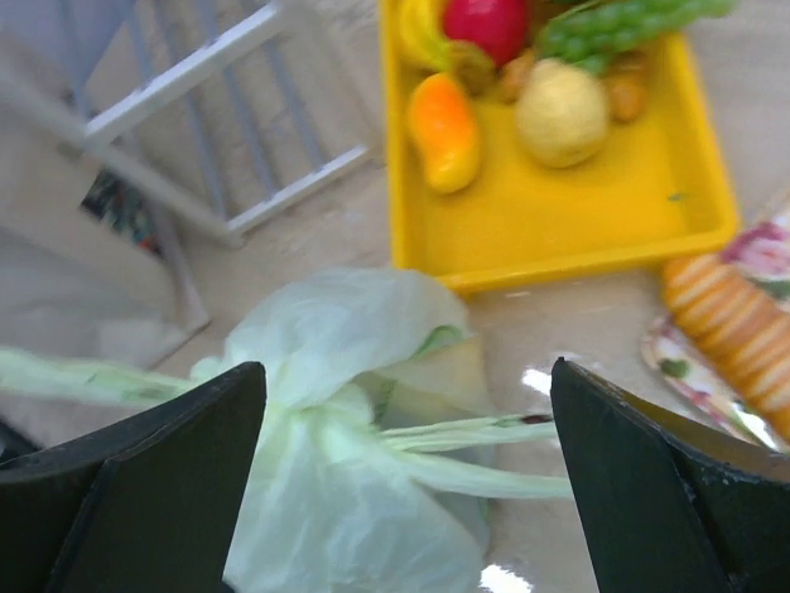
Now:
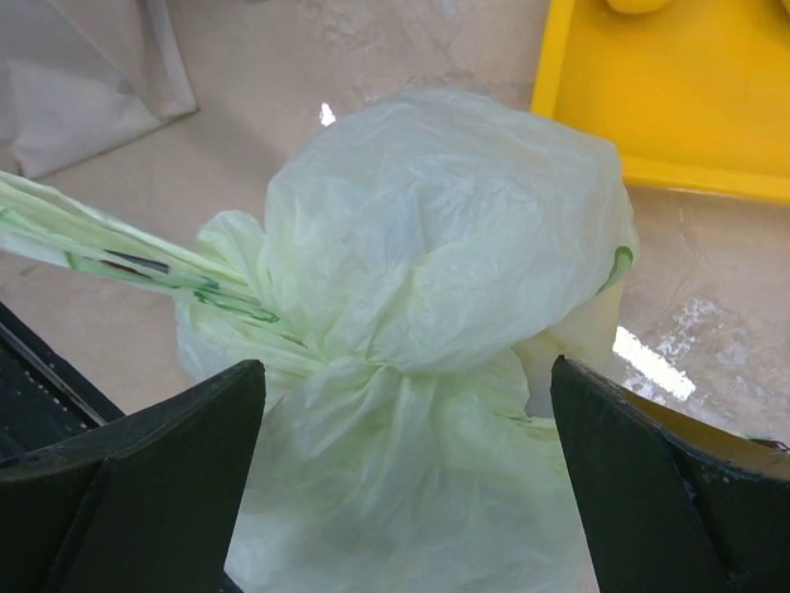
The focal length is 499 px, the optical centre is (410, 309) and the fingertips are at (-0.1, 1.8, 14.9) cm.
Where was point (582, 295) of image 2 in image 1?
[392, 355]
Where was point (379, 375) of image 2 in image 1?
[275, 414]
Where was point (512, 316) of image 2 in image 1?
[339, 368]
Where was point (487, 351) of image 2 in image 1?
[331, 389]
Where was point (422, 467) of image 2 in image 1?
[311, 469]
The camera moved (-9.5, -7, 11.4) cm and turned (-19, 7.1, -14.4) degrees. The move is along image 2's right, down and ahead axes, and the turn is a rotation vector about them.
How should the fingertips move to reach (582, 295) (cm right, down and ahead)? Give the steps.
Match in image 1: (392, 355)
Lens distortion: small
Without the rotation = (392, 355) rotated by (19, -7.1, 14.4) degrees = (338, 174)
Shift in x = 338 - 582 = -244 px
Pixels from centre = 338 - 410 = -72 px
Depth = (focal length × move right - pixels from centre × move ahead) / shift = (499 × (-9.5) - (-72) × 11.4) / (-244) = (-4740.5 - (-820.8)) / (-244) = -3919.7 / (-244) = 16.1 cm
Right of the camera = (x - centre x) × depth / focal length = (582 - 410) × 16.1 / 499 = 5.5 cm
Down from the camera = (y - centre y) × depth / focal length = (295 - 309) × 16.1 / 499 = -0.5 cm
From the fingertips = (right, down, depth) - fingertips = (5.5, -0.5, 16.1) - (-0.1, 1.8, 14.9) = (5.6, -2.3, 1.2) cm
If I closed now, would that point be between the fingertips? no
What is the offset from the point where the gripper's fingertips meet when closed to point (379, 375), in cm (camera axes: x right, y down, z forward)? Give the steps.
Match in image 1: (275, 414)
Lens distortion: small
Without the rotation = (275, 414) rotated by (19, -7.1, 14.4) degrees = (205, 203)
Shift in x = 205 - 379 = -174 px
Pixels from centre = 205 - 410 = -205 px
Depth = (focal length × move right - pixels from centre × move ahead) / shift = (499 × (-9.5) - (-205) × 11.4) / (-174) = (-4740.5 - (-2337)) / (-174) = -2403.5 / (-174) = 13.8 cm
Right of the camera = (x - centre x) × depth / focal length = (379 - 410) × 13.8 / 499 = -0.9 cm
Down from the camera = (y - centre y) × depth / focal length = (375 - 309) × 13.8 / 499 = 1.8 cm
From the fingertips = (right, down, depth) - fingertips = (-0.9, 1.8, 13.8) - (-0.1, 1.8, 14.9) = (-0.8, 0.0, -1.1) cm
If I closed now, would that point be between the fingertips? yes
